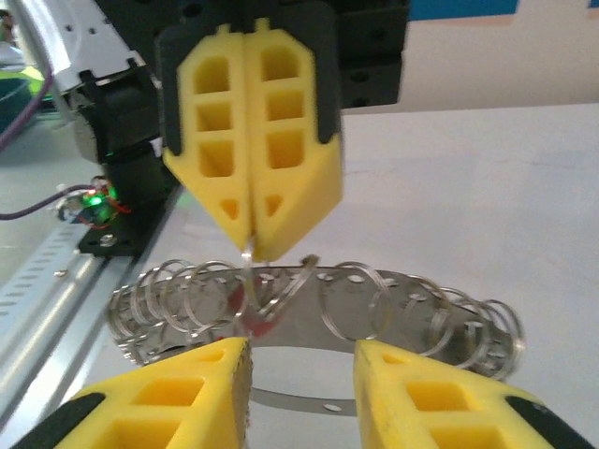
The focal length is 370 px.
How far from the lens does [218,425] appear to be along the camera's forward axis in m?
0.063

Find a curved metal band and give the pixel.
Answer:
(309, 327)

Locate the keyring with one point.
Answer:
(267, 290)

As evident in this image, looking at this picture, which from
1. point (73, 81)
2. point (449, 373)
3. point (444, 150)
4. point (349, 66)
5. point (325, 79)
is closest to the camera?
point (449, 373)

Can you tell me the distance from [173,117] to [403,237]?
11.67 inches

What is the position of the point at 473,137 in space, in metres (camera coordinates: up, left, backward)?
(0.127, -0.253, -0.528)

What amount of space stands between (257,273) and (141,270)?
286 millimetres

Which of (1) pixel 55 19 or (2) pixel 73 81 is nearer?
(1) pixel 55 19

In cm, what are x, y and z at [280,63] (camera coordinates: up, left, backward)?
(4.6, 0.5, -10.5)

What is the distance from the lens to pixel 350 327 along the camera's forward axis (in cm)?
10.5

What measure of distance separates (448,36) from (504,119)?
0.167 metres

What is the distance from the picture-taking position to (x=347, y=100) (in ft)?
0.513

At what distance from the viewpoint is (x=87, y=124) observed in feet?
1.114

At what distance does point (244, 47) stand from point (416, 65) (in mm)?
617

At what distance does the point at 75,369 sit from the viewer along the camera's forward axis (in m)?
0.271

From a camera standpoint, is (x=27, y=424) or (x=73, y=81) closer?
(x=27, y=424)

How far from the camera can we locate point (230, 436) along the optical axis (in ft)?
0.238

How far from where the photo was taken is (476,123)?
0.566 meters

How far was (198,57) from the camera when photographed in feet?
0.341
